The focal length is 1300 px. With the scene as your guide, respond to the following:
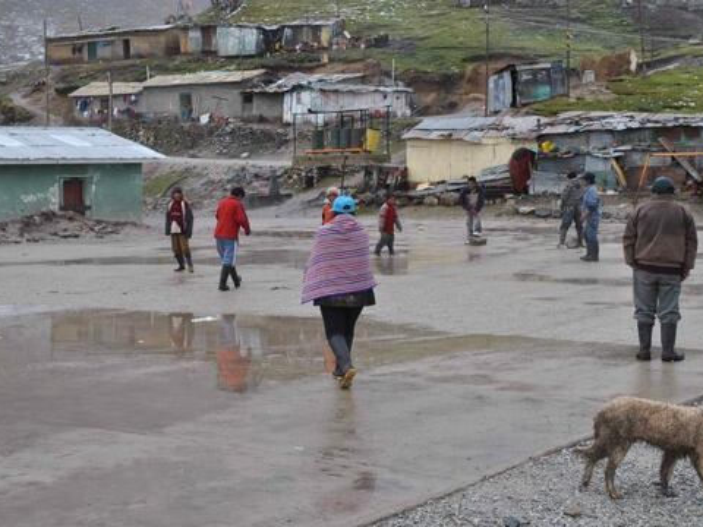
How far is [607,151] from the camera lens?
4217cm

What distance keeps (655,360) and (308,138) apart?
51298mm

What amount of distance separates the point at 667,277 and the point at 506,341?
2.06 m

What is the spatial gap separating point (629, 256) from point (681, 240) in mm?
504

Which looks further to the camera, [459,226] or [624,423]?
[459,226]

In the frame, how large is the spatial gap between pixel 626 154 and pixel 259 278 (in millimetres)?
23101

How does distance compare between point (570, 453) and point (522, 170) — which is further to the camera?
point (522, 170)

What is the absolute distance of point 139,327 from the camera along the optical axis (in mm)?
15089

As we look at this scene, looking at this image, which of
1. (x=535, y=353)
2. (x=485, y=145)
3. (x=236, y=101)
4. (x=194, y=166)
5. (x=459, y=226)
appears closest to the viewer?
(x=535, y=353)

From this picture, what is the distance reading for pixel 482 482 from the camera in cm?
763

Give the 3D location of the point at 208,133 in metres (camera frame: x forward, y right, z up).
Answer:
(68.29, -7.52, 6.83)

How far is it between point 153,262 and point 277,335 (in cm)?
1182

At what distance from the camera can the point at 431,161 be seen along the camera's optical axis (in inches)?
1868

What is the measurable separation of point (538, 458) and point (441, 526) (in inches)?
61.5

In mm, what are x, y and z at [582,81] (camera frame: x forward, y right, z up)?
(64712, 11442, 9048)

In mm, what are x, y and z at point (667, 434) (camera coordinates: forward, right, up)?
(7358, 1778, -961)

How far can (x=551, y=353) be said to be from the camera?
41.4ft

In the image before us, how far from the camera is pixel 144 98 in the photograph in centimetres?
7556

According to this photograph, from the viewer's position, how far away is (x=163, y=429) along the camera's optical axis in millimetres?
9113

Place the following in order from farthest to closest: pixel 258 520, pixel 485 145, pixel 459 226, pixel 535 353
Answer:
pixel 485 145
pixel 459 226
pixel 535 353
pixel 258 520

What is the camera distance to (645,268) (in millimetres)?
12072

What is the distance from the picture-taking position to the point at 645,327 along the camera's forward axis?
1203 centimetres

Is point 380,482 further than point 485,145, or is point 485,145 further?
point 485,145
